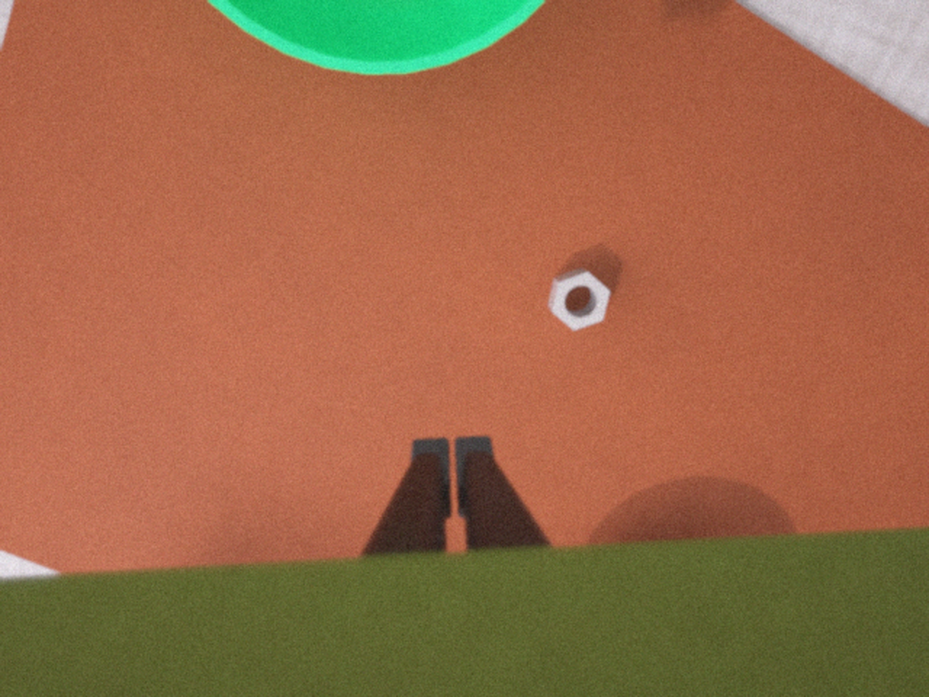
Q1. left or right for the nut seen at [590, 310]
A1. right

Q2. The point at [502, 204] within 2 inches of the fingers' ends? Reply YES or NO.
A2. NO

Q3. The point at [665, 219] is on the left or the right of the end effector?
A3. right

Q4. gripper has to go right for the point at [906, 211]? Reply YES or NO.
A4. YES

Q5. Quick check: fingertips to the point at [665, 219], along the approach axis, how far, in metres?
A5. around 0.108 metres

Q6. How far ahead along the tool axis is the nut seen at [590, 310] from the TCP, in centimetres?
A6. around 10.2 centimetres

